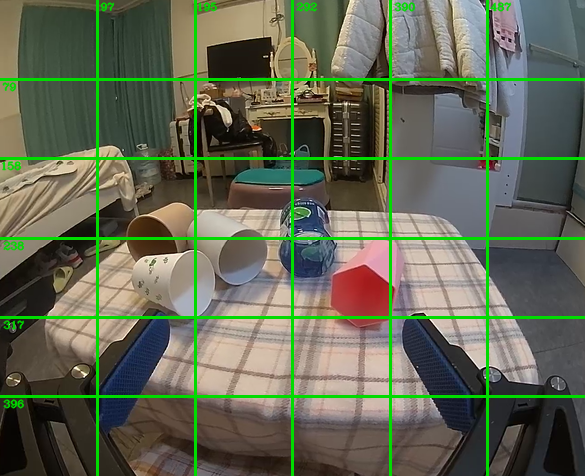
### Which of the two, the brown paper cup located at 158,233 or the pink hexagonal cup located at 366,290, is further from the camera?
That would be the brown paper cup.

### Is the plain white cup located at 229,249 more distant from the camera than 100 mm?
Yes

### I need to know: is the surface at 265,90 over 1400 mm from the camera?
Yes

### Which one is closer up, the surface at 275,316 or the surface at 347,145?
It looks like the surface at 275,316 is nearer.

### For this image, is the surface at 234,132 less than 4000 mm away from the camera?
Yes

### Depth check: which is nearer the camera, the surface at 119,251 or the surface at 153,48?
The surface at 119,251 is nearer.

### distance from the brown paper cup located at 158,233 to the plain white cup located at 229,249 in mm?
I'd say 149 mm.

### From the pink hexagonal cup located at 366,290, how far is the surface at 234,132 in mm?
Around 1856 mm.

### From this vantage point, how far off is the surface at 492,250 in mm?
The depth is 1281 mm.

